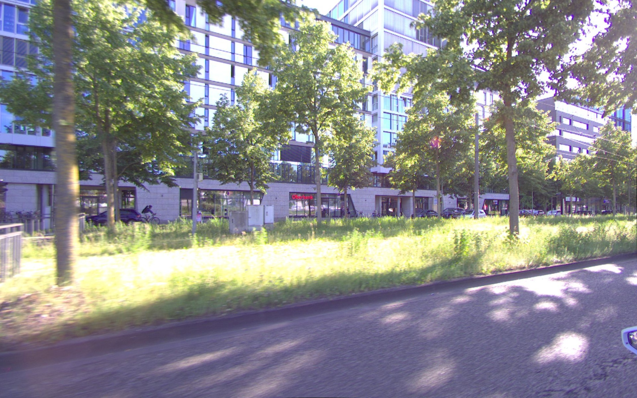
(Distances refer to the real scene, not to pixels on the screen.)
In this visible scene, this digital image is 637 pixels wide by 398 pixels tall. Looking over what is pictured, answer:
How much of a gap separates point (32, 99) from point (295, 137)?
34.5m

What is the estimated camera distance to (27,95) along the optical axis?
40.1 feet

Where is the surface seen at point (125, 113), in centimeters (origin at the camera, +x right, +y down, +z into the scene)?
(-789, -340, 1321)

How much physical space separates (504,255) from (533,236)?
11.2 feet

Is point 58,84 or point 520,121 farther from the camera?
point 520,121

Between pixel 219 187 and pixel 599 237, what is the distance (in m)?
37.1

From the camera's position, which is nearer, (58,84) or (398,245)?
(58,84)

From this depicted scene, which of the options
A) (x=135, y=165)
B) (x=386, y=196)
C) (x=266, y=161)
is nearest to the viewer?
(x=135, y=165)

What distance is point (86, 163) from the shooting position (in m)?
23.4

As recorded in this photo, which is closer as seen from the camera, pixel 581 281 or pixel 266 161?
pixel 581 281

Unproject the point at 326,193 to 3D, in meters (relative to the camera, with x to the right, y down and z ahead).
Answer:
(0.82, -1.06, 47.85)

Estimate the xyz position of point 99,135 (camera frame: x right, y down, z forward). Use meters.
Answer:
(-16.78, -4.83, 24.72)

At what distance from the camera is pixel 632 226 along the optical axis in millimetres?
12604

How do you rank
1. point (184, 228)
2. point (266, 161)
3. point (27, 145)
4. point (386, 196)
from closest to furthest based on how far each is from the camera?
1. point (184, 228)
2. point (266, 161)
3. point (27, 145)
4. point (386, 196)

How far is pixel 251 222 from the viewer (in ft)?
51.8

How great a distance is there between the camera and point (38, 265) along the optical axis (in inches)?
257

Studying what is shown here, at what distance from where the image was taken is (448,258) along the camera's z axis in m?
6.88

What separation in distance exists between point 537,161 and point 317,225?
145 ft

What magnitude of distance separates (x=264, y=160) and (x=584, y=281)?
25786 mm

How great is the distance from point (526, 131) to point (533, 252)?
75.3ft

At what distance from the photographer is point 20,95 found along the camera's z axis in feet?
39.5

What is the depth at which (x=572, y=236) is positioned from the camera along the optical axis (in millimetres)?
9433

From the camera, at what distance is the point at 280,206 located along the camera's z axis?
44.6 m
